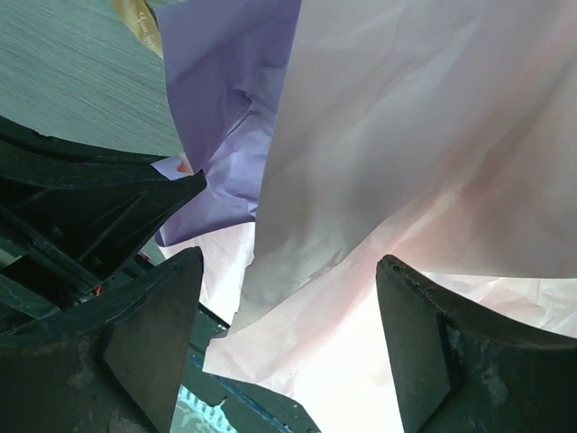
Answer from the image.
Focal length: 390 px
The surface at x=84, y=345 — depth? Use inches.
~2.7 inches.
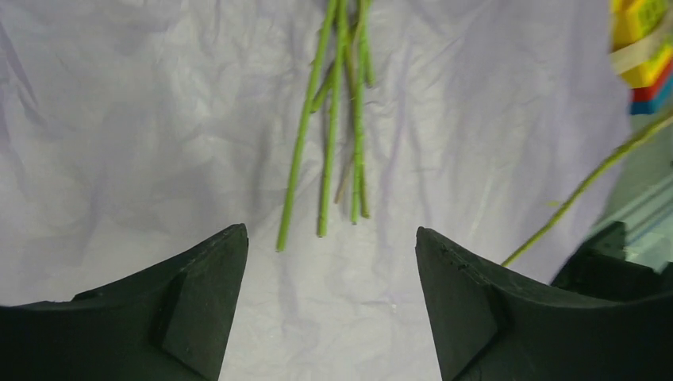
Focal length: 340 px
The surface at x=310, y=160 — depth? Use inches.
~9.5 inches.
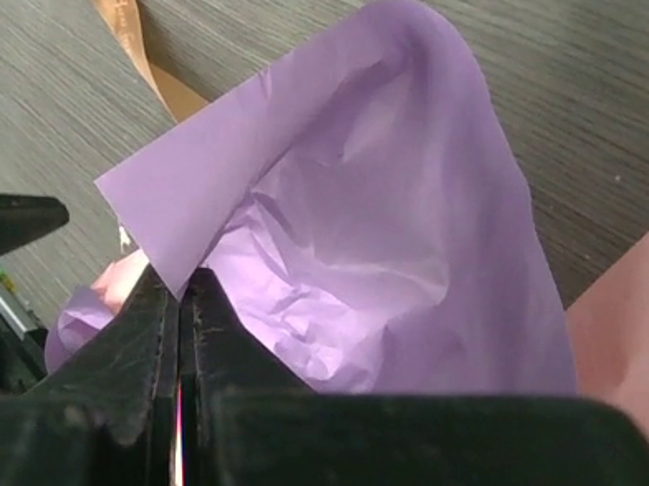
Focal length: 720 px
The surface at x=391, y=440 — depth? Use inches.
~1.4 inches.
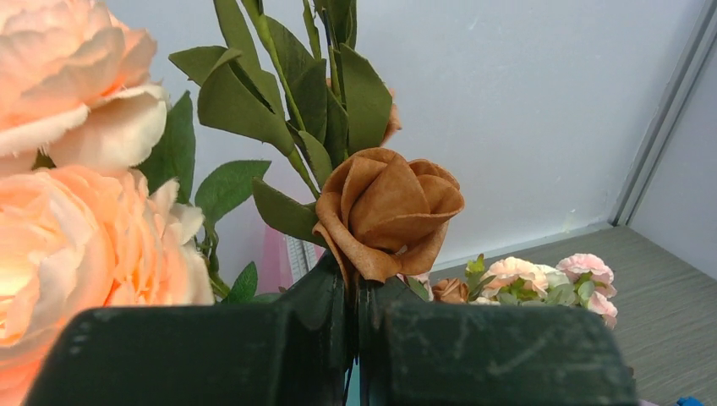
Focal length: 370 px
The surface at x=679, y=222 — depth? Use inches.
~26.4 inches.
